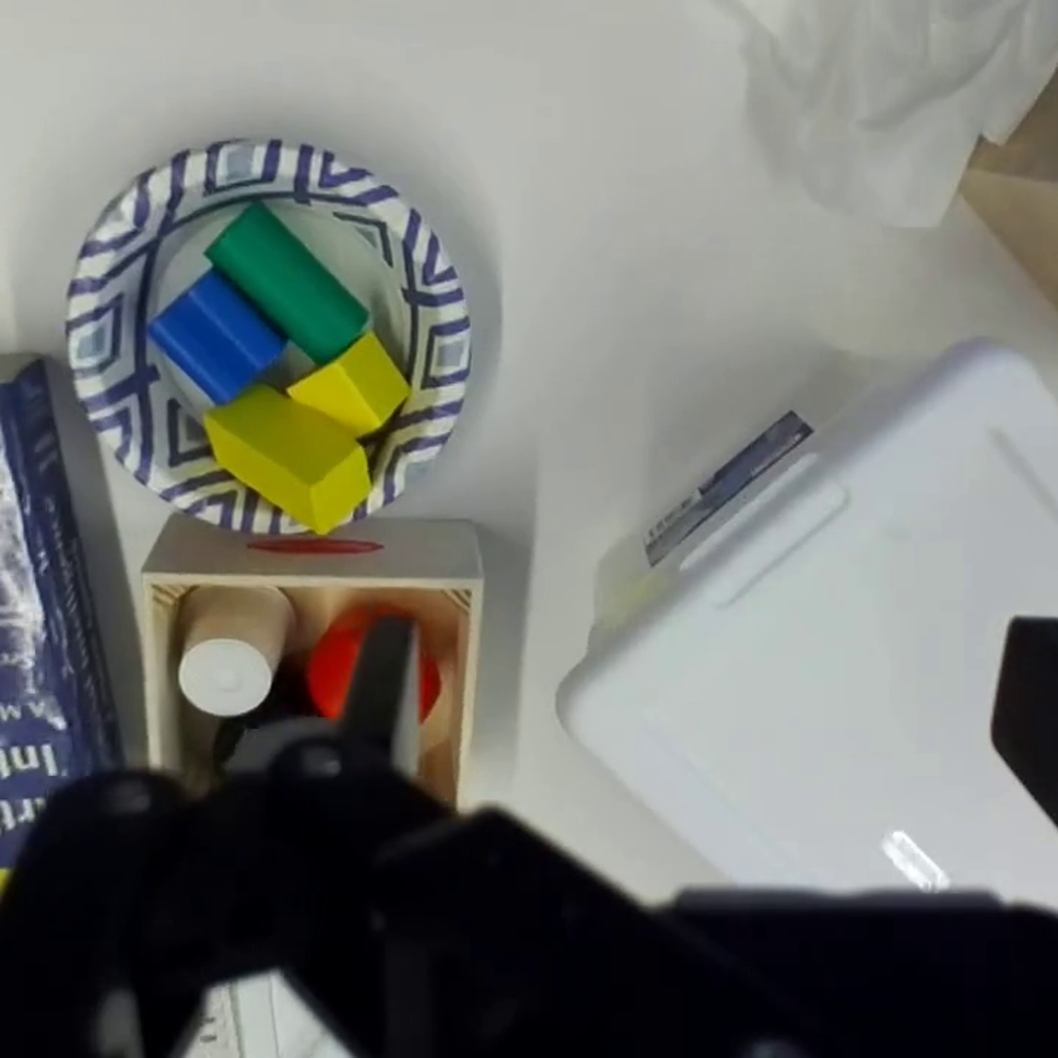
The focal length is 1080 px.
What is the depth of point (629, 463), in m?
0.481
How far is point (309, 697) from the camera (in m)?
0.454
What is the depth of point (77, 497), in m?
0.459
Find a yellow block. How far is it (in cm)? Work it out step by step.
Pixel: (288, 450)
Edges: (223, 406), (359, 501)
Span in the image = sqrt((359 - 223)^2 + (501 - 406)^2) = 166 px
Physical span ≈ 6.3 cm
Distance = focal length * physical span / span in the image = 1080 * 6.3 / 166 = 41.0 cm
